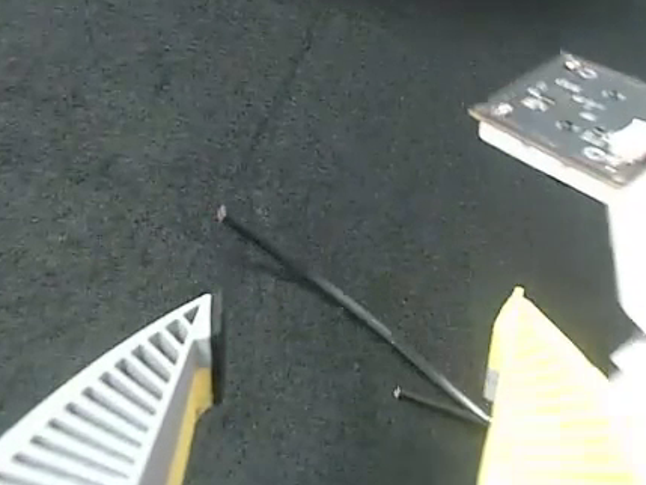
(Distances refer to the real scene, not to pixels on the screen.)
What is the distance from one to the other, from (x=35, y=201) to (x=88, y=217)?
2.1 centimetres

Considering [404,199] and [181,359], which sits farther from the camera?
[404,199]

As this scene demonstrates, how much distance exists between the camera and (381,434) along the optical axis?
0.789ft

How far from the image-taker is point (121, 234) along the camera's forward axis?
0.252 metres

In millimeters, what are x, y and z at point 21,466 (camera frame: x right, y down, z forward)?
(-37, 28, 85)

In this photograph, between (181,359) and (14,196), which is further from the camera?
(14,196)

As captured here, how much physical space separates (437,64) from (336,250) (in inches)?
4.61

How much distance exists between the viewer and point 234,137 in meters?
0.283

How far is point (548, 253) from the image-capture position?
0.291 meters

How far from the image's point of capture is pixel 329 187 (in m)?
0.282

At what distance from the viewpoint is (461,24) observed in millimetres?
345

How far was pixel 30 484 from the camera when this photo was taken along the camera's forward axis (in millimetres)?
82

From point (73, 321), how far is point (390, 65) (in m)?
0.185

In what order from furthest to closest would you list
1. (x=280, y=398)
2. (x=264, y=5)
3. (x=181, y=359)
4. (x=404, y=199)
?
(x=264, y=5) > (x=404, y=199) > (x=280, y=398) > (x=181, y=359)

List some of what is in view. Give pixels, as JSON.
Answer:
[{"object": "circuit board", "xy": [572, 122]}]

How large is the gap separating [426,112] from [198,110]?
0.104 meters

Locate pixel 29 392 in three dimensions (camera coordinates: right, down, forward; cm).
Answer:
(-9.5, 4.9, 21.9)

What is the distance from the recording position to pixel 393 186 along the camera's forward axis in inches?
11.42
